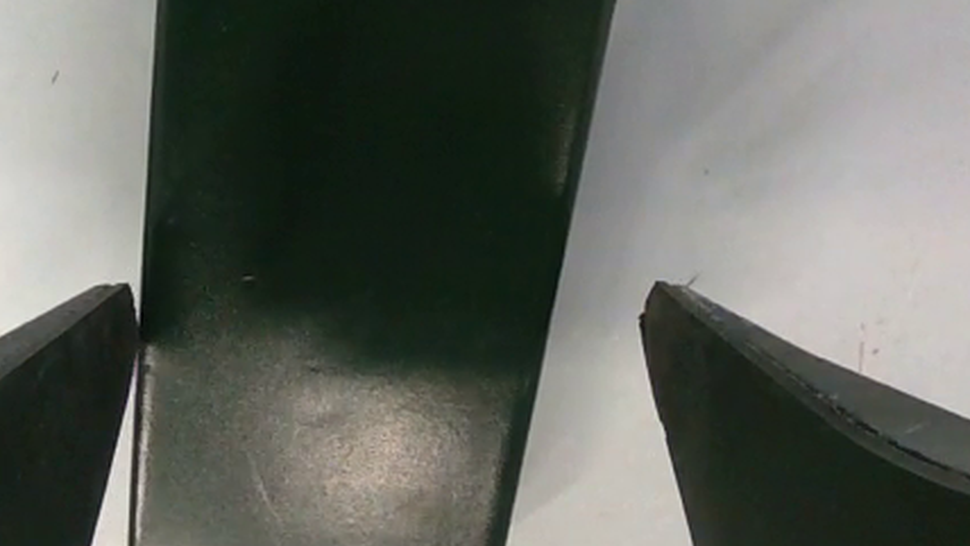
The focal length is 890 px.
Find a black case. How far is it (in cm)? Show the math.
Position in the image: (386, 103)
Edges: (148, 153), (573, 208)
Size in pixels = √((573 − 148)² + (208 − 153)²) = 429 px
Physical size ≈ 7.0 cm
Distance from the camera = focal length × physical size / size in pixels = 890 × 7.0 / 429 = 14.5 cm
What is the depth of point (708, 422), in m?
0.121
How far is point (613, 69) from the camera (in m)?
0.165
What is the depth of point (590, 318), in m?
0.179
